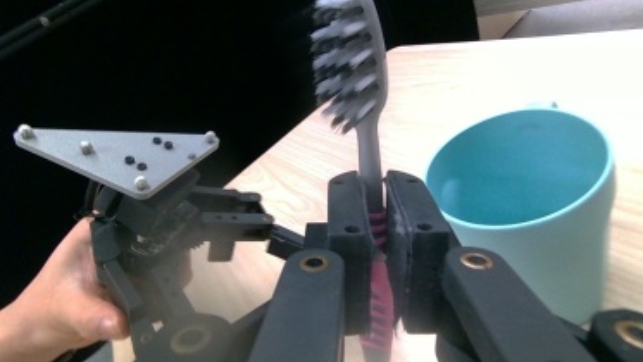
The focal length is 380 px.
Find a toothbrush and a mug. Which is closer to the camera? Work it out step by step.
Toothbrush: pixel (354, 69), depth ≈ 8.6 cm
Mug: pixel (524, 207), depth ≈ 24.0 cm
Comparison: 8.6 < 24.0
Closer to the camera: toothbrush
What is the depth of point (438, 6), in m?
1.256
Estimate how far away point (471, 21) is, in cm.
134.1
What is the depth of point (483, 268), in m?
0.067
